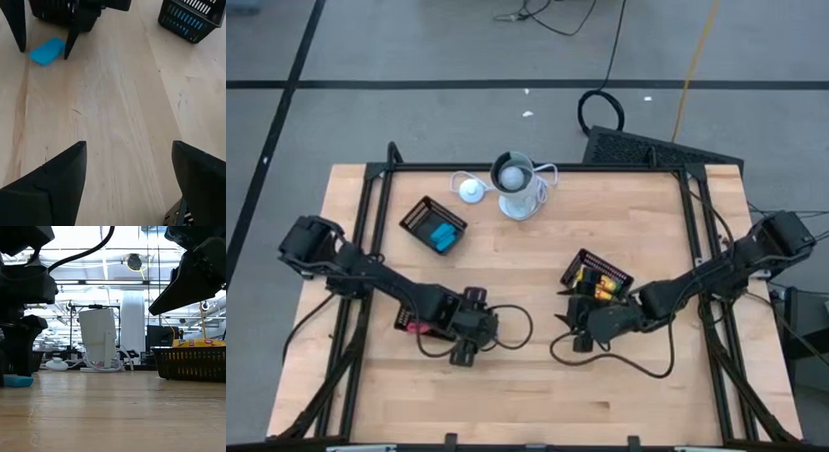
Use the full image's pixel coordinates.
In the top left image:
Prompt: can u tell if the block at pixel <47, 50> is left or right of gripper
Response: Left.

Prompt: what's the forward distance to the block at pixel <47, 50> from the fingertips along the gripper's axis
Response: ~186 millimetres.

